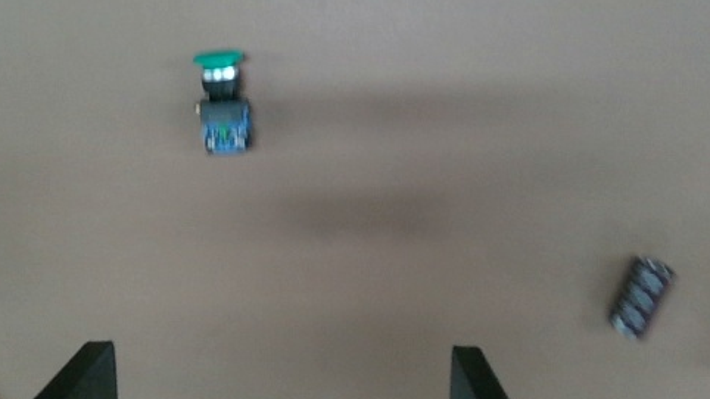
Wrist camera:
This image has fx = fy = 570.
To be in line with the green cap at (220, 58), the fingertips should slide 7 centimetres left.
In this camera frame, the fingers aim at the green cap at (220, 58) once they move up.
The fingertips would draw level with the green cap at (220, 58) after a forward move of 28 centimetres.
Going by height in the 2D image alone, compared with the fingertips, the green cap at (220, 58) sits higher.
